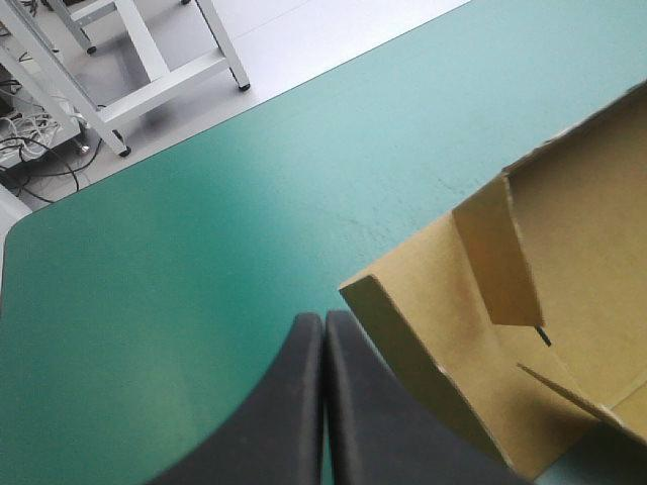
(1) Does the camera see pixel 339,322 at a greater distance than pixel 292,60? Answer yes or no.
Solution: no
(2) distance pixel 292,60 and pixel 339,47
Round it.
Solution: 20 centimeters
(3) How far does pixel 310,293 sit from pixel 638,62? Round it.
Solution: 43 centimeters
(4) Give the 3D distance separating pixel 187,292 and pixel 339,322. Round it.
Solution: 43 centimeters
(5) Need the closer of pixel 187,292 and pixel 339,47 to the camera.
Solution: pixel 187,292
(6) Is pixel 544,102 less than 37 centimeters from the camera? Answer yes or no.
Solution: no
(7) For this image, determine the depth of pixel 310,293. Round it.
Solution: 48 centimeters
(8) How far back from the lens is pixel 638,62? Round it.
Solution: 54 centimeters
